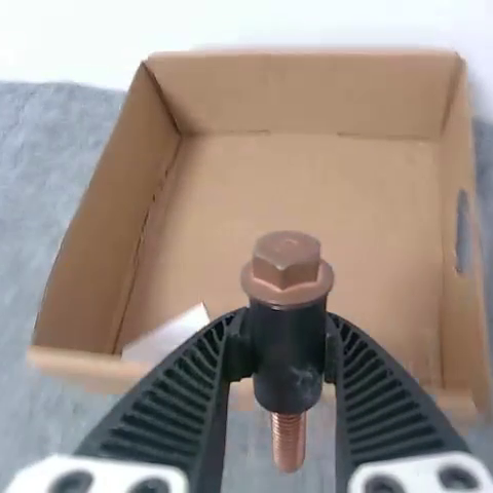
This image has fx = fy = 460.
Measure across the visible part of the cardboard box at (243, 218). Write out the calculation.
Physical size ≈ 19.8 cm
Edges: (81, 206), (478, 237)
Size in the image = √((478 − 81)² + (237 − 206)²) = 398 px
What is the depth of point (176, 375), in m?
0.100
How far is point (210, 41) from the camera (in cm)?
32.1
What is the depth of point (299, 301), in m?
0.108
